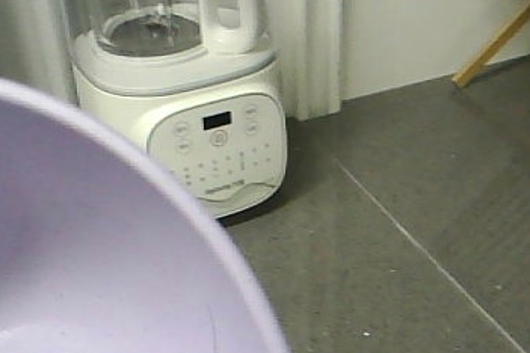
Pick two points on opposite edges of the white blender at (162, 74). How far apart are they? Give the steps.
True size ≈ 20.6 cm
Edge pixels: (77, 88), (274, 58)
Size in pixels = √((274 − 77)² + (88 − 58)²) = 199 px
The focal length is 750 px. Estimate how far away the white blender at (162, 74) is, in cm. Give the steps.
Depth = focal length × true size / size in pixels = 750 × 20.6 / 199 = 77.6 cm
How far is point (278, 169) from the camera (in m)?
0.82
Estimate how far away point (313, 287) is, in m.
0.75
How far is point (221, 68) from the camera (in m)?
0.74
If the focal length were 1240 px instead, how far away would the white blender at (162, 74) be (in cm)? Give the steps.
Depth = focal length × true size / size in pixels = 1240 × 20.6 / 199 = 128.4 cm
